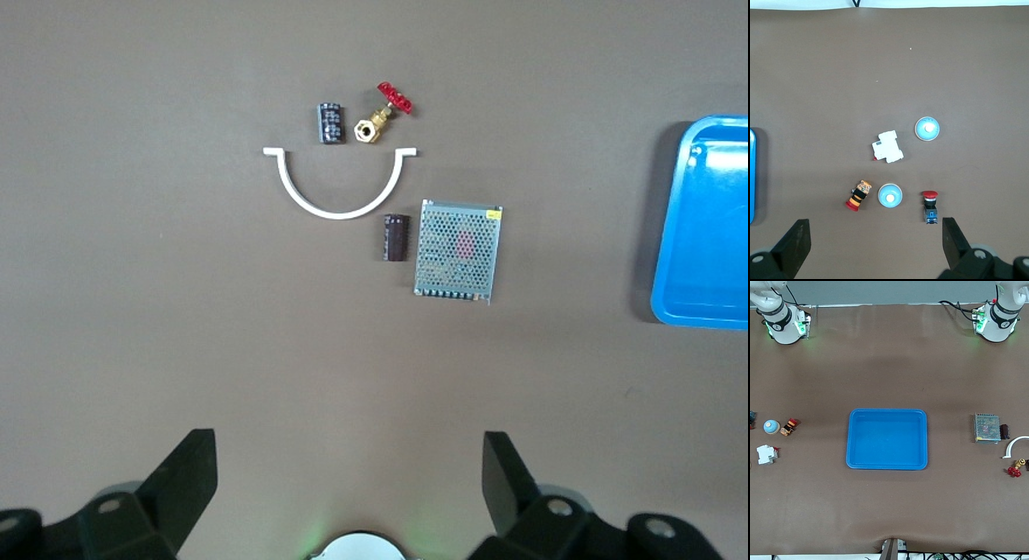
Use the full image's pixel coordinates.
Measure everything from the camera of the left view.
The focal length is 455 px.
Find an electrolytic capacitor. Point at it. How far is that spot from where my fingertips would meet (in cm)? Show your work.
Where the fingertips would meet: at (349, 456), depth ~ 16.4 cm
Electrolytic capacitor: at (395, 236), depth ~ 60.0 cm
Forward = object depth - fingertip depth = 60.0 - 16.4 = 43.6 cm
Right of the fingertips ~ 3.4 cm
Down from the fingertips ~ -12.7 cm
Total distance = sqrt(forward**2 + right**2 + down**2) = sqrt(43.6**2 + 3.4**2 + (-12.7)**2) = 45.5 cm
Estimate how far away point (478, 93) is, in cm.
57.7
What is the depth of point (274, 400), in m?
0.683
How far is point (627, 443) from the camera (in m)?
0.663
